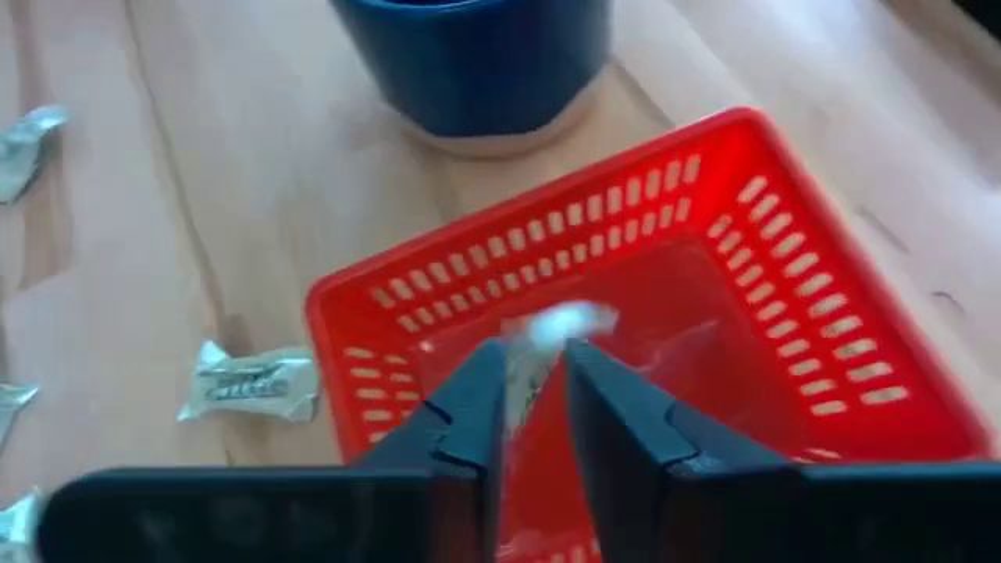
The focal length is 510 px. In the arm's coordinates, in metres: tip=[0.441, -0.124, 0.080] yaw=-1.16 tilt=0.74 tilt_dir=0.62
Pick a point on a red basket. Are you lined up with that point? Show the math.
Red basket: at (814, 337)
Where the gripper would land, going straight down: (570, 409)
Gap right in the picture ≈ 0.077 m
Gap up in the picture ≈ 0.018 m
Picture right, in the arm's axes = (cos(yaw), sin(yaw)) = (cos(-1.16), sin(-1.16)) = (0.399, -0.917)
Picture up, in the arm's axes = (-sin(yaw), cos(yaw)) = (0.917, 0.399)
Move = gap right × picture right + gap up × picture up = 0.077 × (0.399, -0.917) + 0.018 × (0.917, 0.399) = (0.047, -0.063) m
New position = tip + move = (0.441, -0.124) + (0.047, -0.063) = (0.488, -0.187) m
Length of the move = √(0.047² + (-0.063)²) = 0.079 m
Lined up (within 0.02 m)? 0.079 ≥ 0.02, so no
